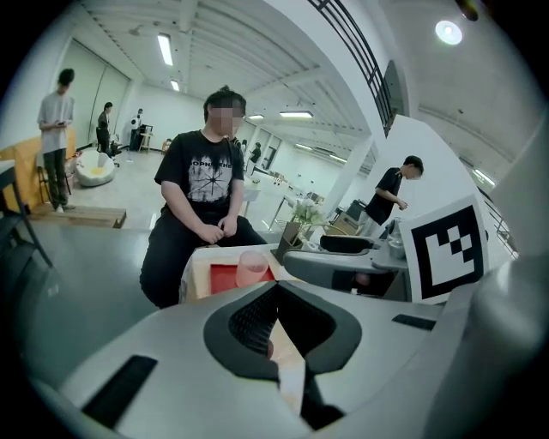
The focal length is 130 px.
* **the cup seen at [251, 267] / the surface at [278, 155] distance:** 232.8 in.
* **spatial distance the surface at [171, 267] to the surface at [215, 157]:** 22.0 in.
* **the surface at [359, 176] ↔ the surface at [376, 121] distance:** 85.5 in.
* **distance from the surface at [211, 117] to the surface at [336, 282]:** 32.0 in.
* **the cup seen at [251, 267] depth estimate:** 13.5 in.
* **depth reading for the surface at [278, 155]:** 215.4 in.
